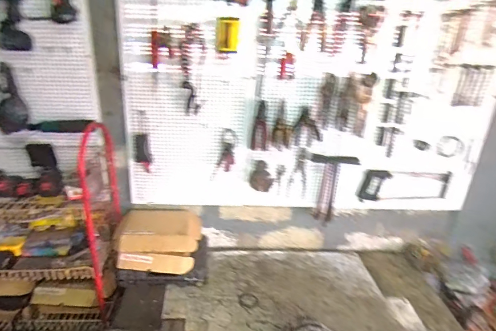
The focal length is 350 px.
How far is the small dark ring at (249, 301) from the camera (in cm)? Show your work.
Opposite edges: (238, 300), (258, 300)
True size across the line of sight ≈ 8.4 cm
Apparent size = 258 - 238 = 20 px
Distance from the camera = focal length * true size / apparent size = 350 * 8.4 / 20 = 147.0 cm
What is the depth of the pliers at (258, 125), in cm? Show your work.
Opposite edges: (262, 100), (258, 148)
True size across the line of sight ≈ 20.3 cm
Apparent size = sqrt((262 - 258)^2 + (148 - 100)^2) = 48 px
Distance from the camera = focal length * true size / apparent size = 350 * 20.3 / 48 = 148.0 cm
